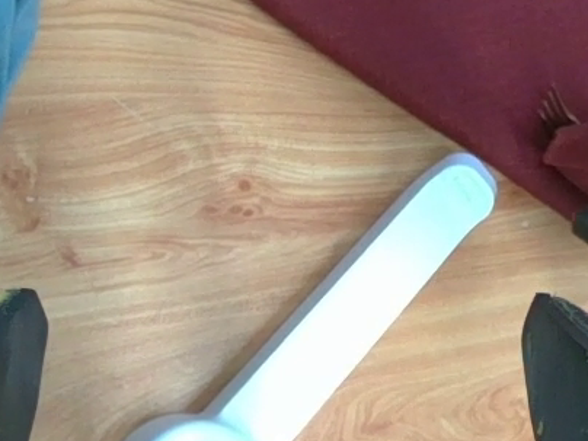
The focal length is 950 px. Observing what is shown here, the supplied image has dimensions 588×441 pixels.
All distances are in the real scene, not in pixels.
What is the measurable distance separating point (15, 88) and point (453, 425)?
236 mm

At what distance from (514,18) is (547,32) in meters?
0.021

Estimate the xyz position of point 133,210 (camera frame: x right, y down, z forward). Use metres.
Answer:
(-0.063, -0.004, 0.372)

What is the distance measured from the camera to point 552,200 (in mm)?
461

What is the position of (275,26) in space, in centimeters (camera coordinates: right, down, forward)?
(-0.8, -8.4, 41.0)

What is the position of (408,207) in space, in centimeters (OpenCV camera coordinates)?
(4.9, -0.6, 40.5)

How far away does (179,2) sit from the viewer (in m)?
0.392

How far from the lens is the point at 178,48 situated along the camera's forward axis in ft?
1.276

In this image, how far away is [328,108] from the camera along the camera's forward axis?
0.417 m

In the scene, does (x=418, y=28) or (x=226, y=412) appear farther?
(x=418, y=28)

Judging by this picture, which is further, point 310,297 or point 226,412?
point 310,297

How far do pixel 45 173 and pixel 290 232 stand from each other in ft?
0.343

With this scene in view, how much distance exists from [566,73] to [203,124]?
0.657 ft

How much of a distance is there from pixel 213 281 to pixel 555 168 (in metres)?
0.186

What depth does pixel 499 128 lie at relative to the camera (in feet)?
1.478

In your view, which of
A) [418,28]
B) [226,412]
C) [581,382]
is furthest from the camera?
[418,28]

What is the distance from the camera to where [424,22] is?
44.2 cm

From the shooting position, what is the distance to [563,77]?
1.565 feet

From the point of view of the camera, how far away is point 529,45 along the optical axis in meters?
0.470

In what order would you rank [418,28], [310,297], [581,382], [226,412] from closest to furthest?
1. [581,382]
2. [226,412]
3. [310,297]
4. [418,28]

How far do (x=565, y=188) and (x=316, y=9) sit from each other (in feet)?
0.505

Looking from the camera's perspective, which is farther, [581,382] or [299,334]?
[299,334]

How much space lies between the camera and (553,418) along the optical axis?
0.438 feet
